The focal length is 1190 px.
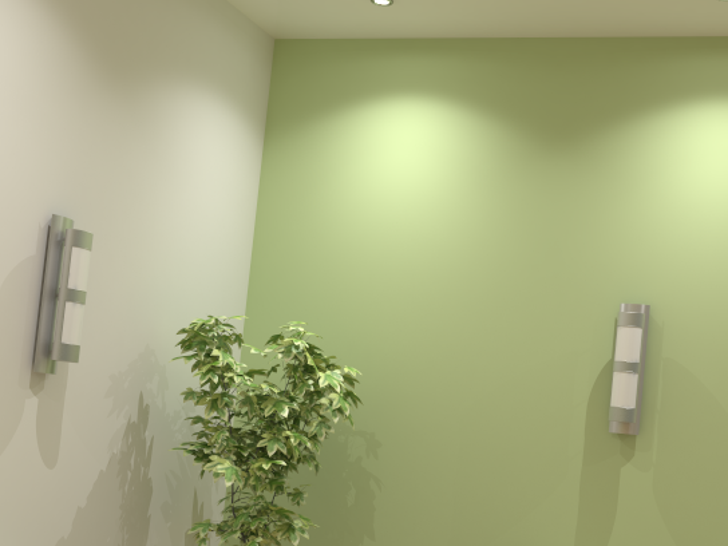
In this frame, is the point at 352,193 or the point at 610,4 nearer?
the point at 610,4

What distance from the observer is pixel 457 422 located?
17.9 feet

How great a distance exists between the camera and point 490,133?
5625mm

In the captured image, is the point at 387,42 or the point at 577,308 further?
the point at 387,42

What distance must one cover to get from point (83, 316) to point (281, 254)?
4.69 ft

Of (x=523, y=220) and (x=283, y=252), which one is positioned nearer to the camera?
(x=523, y=220)

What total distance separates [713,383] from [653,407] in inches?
11.1

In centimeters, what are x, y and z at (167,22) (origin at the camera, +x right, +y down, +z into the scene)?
(-82, -105, 518)

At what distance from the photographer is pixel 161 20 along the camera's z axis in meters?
5.13

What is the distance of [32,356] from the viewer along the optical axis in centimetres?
441

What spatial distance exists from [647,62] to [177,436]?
2722mm

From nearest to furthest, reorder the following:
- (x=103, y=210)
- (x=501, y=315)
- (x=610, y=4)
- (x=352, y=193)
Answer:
1. (x=103, y=210)
2. (x=610, y=4)
3. (x=501, y=315)
4. (x=352, y=193)

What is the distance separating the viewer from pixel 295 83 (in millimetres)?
6040

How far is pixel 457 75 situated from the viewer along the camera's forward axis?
226 inches

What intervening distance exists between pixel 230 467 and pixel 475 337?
131 centimetres

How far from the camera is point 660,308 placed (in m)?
5.21

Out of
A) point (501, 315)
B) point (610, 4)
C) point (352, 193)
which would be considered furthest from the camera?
point (352, 193)

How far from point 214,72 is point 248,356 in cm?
136

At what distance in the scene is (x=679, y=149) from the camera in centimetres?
529

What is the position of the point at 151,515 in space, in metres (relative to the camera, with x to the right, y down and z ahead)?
(-0.93, 1.06, 5.20)

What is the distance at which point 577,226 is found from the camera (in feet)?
17.7

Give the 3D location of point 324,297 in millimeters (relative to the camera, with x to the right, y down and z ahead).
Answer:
(-189, 122, 5801)

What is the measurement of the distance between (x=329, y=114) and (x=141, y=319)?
152 centimetres
